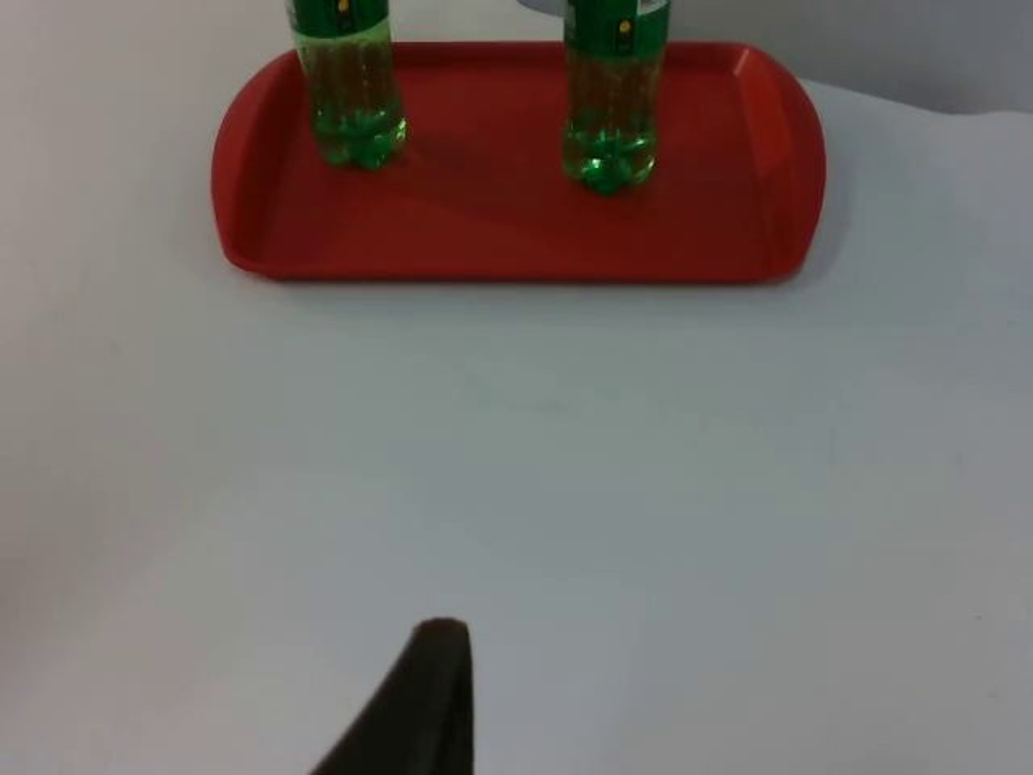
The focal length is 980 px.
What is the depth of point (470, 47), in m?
0.74
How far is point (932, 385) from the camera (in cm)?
52.9
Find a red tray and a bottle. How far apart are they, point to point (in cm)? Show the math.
Red tray: pixel (475, 202), depth ≈ 63.7 cm
Bottle: pixel (615, 39), depth ≈ 56.0 cm
Offset across the image ≈ 11.1 cm
Depth offset = 63.7 - 56.0 = 7.7 cm
Straight-line distance = sqrt(offset across the image^2 + depth offset^2) = sqrt(11.1^2 + 7.7^2) = 13.5 cm
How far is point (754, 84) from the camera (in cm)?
69.8
